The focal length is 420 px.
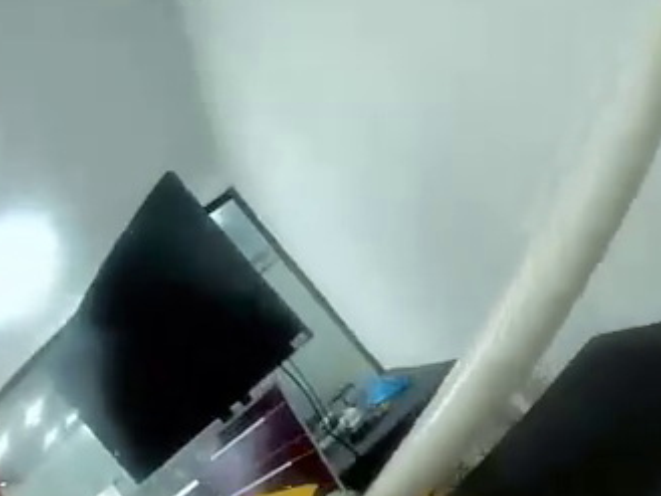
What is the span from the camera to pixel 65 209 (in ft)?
6.149

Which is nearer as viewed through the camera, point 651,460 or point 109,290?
point 651,460

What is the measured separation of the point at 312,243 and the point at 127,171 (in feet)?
3.504

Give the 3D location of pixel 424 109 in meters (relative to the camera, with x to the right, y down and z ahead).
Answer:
(0.184, -0.282, 0.806)

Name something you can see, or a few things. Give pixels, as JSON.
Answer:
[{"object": "lamp", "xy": [597, 195]}]

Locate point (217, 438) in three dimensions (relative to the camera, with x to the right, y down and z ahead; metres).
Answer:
(-0.248, 0.402, 0.821)

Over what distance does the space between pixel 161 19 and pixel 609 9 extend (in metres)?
1.647

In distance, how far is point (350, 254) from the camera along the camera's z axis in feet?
5.658

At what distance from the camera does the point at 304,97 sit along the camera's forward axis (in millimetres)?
1201

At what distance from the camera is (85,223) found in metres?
2.081

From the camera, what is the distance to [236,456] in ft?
2.593

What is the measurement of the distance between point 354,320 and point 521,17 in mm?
2030

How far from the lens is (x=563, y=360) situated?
89.9 cm

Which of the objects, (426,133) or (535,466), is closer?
(535,466)

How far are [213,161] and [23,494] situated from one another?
9.746 feet

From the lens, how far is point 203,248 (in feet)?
2.201

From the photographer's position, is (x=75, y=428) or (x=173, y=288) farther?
(x=75, y=428)

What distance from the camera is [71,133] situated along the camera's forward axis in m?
1.580
